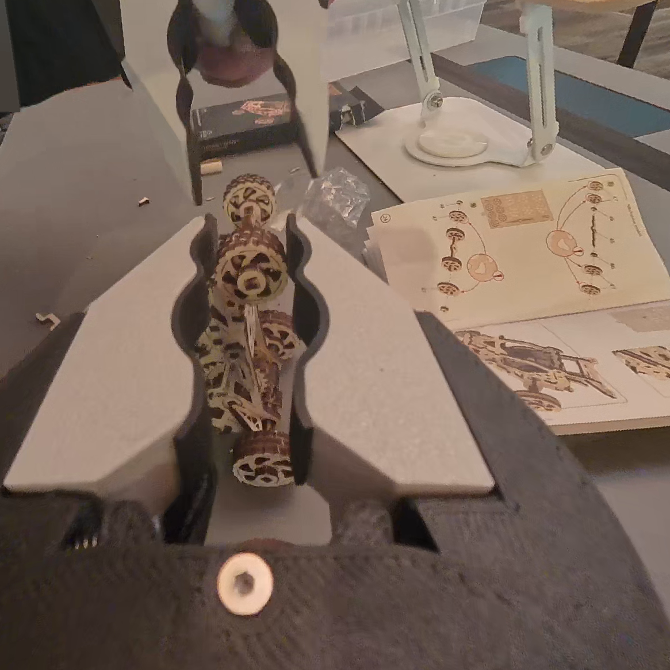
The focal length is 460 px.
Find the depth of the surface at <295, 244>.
0.120 m.
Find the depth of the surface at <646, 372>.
0.258 m.
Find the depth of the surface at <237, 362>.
0.203 m.
